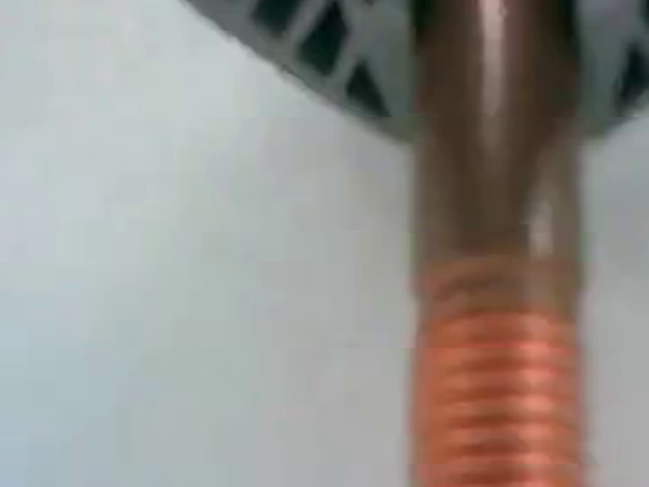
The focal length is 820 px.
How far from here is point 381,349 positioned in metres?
0.130

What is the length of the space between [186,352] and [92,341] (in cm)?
1.5

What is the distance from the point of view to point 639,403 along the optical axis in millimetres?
136

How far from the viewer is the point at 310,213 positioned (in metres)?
0.119

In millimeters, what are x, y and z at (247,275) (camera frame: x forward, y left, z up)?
(124, 12, -5)

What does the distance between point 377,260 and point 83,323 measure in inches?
1.86

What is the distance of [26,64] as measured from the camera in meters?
0.109

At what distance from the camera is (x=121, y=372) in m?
0.131

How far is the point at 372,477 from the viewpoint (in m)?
0.142

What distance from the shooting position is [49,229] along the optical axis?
12.0cm

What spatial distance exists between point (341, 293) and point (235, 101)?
34mm

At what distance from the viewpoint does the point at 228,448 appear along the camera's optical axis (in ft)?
0.456

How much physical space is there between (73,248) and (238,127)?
0.104 feet

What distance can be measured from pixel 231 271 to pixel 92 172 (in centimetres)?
2.5

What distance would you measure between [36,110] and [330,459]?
7.5 cm

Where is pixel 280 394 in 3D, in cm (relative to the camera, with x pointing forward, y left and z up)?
(13.4, 0.7, -2.5)

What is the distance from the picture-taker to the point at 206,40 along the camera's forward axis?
0.354 ft

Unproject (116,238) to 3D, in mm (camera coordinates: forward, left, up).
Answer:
(120, 31, 1)
